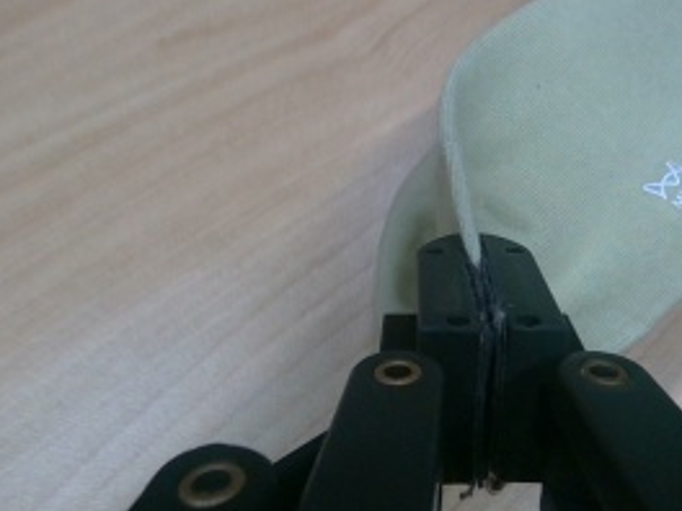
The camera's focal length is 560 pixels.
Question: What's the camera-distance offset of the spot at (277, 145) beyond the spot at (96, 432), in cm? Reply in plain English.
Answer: Relative to the camera, the spot at (277, 145) is deeper than the spot at (96, 432) by 3.5 cm.

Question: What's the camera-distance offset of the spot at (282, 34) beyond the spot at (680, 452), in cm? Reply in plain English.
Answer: Relative to the camera, the spot at (282, 34) is deeper than the spot at (680, 452) by 14.4 cm.

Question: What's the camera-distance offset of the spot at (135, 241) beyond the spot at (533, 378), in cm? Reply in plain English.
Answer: Relative to the camera, the spot at (135, 241) is deeper than the spot at (533, 378) by 9.2 cm.

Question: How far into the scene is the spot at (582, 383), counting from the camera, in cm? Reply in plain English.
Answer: The spot at (582, 383) has a depth from the camera of 6.6 cm.

